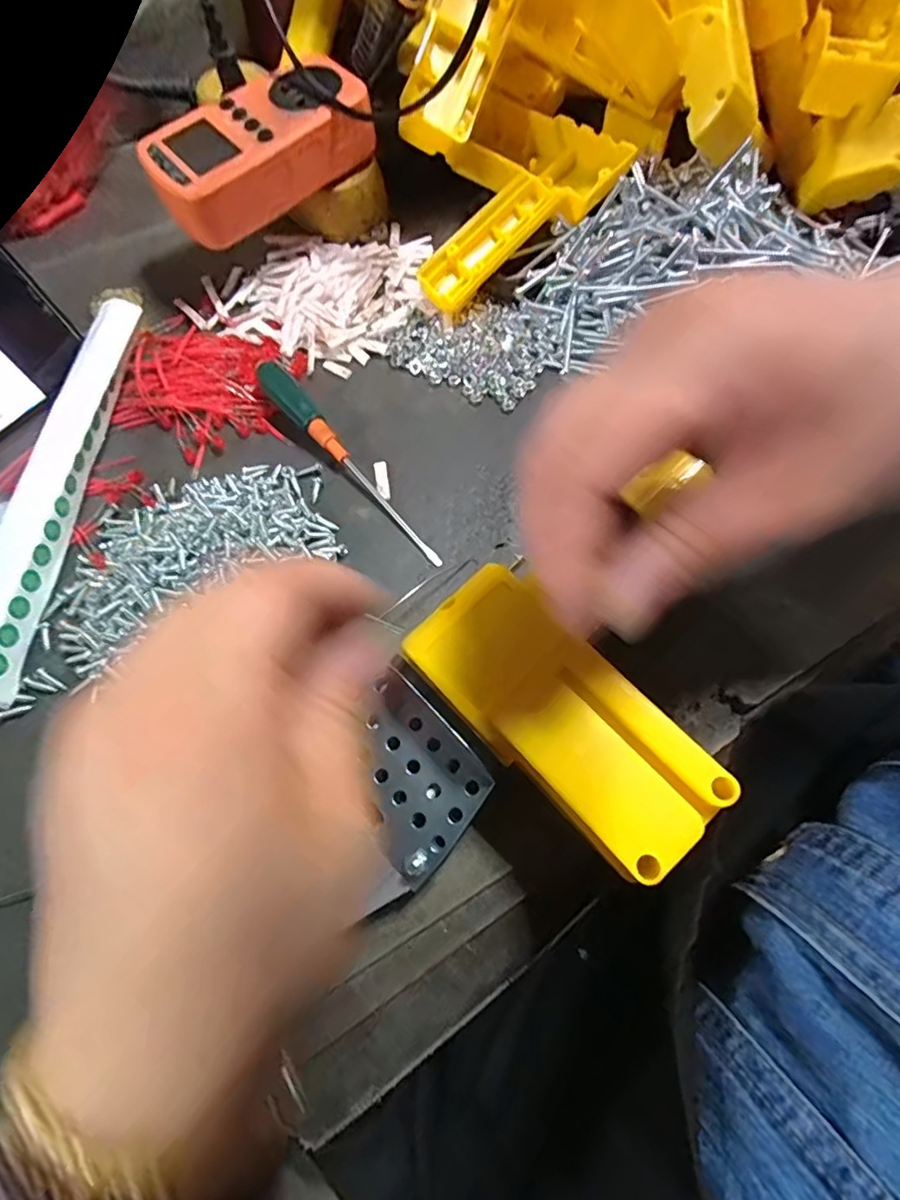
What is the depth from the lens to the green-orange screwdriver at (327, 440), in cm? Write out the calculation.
Edges: (256, 374), (441, 561)
Physical size parallel to the image plane ≈ 13.5 cm
Size in the image = sqrt((441 - 256)^2 + (561 - 374)^2) = 263 px
Focal length ≈ 550 px
Distance from the camera = focal length * physical size / size in the image = 550 * 13.5 / 263 = 28.2 cm
